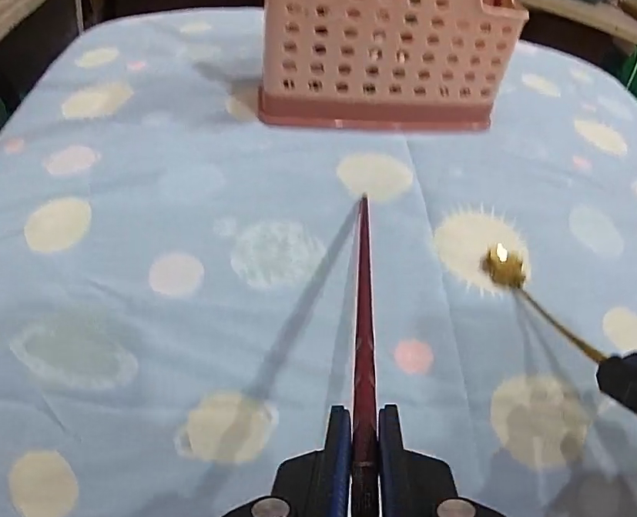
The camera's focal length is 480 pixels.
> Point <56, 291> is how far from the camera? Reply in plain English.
Point <56, 291> sits 22.7cm from the camera.
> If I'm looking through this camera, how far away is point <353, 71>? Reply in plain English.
Measured from the camera, point <353, 71> is 30.9cm away.
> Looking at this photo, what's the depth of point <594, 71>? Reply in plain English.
The estimated depth of point <594, 71> from the camera is 52.6cm.
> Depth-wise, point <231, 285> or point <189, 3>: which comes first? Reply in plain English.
Checking point <231, 285> against point <189, 3>, the one with less depth is point <231, 285>.
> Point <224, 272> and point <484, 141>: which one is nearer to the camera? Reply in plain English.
Comparing point <224, 272> with point <484, 141>, the nearer to the camera is point <224, 272>.
